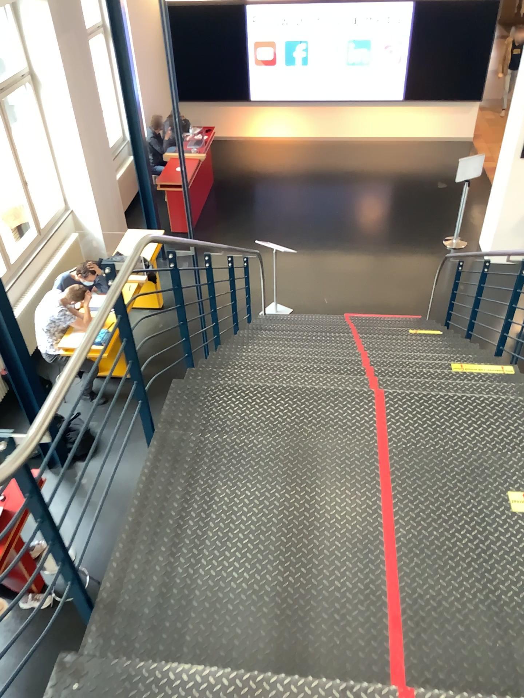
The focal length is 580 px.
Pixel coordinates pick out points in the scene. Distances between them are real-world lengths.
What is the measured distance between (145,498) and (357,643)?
1075 mm

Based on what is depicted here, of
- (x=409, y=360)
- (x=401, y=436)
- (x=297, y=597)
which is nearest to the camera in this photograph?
(x=297, y=597)

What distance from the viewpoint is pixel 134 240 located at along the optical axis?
2492 mm

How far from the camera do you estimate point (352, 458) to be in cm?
273

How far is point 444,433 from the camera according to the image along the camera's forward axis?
2834mm

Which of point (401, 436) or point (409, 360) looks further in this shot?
point (409, 360)

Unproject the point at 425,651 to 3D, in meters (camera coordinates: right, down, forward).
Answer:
(0.58, 1.10, 2.04)

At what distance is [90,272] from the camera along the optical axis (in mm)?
2314

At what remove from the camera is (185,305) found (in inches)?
145

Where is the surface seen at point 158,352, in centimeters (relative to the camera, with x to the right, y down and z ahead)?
(-55, 6, 312)

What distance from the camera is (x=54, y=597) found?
6.59ft

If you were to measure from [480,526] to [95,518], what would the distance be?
1.61 m

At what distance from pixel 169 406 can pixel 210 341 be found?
1.32 metres

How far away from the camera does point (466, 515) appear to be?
2.46 metres

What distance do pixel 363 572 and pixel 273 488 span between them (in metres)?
0.55

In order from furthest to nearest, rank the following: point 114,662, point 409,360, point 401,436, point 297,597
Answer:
1. point 409,360
2. point 401,436
3. point 297,597
4. point 114,662

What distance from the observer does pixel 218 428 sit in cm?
292

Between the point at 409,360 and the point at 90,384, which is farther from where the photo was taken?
the point at 409,360

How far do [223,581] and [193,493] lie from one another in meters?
0.45

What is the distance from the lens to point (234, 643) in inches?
80.6

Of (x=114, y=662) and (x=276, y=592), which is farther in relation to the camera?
(x=276, y=592)

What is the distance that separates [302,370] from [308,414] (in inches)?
20.2

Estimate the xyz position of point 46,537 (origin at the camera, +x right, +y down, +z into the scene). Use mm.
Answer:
(-728, 664, 1962)
